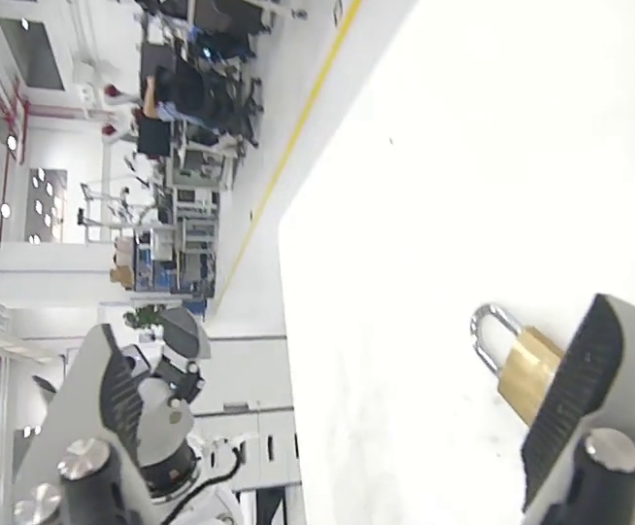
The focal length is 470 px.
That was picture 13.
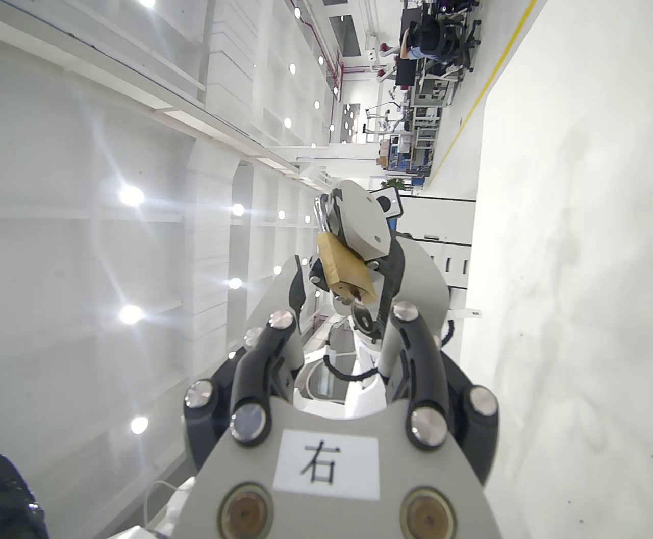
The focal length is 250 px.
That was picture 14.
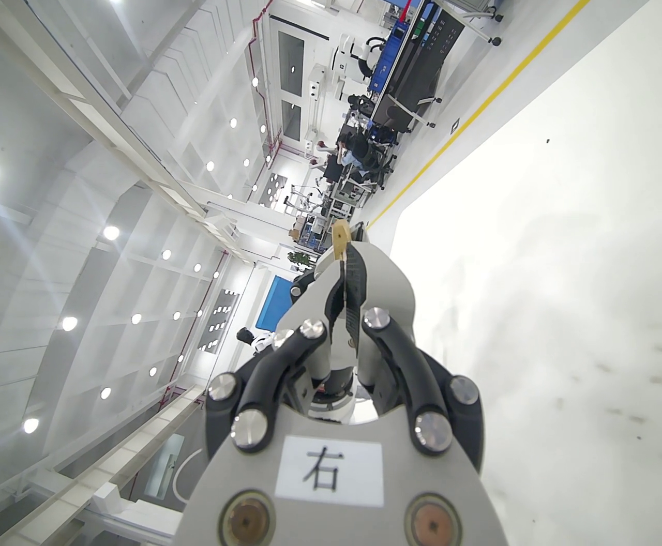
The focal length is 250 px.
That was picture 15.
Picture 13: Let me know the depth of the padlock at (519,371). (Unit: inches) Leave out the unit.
9.6

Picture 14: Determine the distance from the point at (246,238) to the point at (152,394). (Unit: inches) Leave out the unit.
120.7

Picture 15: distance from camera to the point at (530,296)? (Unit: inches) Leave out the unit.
8.5

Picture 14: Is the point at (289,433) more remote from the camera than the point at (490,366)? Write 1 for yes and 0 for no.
0

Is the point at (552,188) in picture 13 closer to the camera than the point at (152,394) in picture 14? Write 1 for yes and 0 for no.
1

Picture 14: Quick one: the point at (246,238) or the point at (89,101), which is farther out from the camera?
point at (246,238)

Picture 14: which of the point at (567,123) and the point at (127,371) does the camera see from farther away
point at (127,371)

